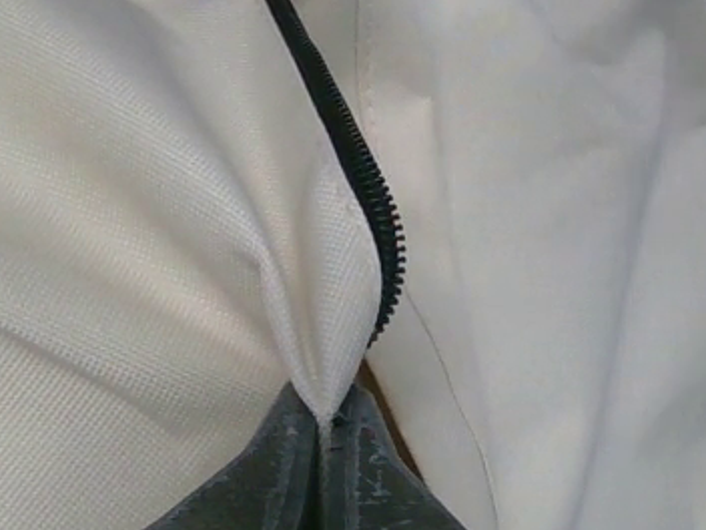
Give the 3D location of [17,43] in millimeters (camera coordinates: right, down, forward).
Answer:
(-70, -46, 183)

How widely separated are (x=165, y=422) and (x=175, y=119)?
6.3 cm

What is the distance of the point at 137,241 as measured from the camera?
18.3 cm

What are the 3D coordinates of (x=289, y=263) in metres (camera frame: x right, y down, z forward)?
(-0.013, 0.000, 0.176)

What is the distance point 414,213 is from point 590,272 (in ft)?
0.218

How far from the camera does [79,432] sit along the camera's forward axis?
0.573 feet

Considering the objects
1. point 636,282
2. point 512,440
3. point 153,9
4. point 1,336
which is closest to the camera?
point 1,336

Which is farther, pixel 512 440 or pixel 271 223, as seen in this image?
pixel 512 440

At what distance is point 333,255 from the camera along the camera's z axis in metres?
0.170

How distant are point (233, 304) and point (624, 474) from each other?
0.152m

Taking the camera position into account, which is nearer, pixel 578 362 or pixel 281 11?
pixel 281 11

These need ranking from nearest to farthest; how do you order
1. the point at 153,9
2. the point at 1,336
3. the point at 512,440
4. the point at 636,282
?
the point at 1,336, the point at 153,9, the point at 512,440, the point at 636,282

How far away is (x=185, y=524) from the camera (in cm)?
8.4

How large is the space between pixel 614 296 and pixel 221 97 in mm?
141

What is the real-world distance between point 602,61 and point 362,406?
19.8 cm

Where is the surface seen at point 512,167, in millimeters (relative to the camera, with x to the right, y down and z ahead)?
(47, -28, 254)

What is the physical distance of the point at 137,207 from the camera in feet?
0.598

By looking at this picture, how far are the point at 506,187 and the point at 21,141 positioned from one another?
0.133m

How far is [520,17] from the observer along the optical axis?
26.2 centimetres

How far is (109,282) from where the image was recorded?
18.1 cm

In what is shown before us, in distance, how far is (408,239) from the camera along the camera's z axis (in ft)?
0.749

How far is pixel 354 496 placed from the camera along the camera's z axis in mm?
92
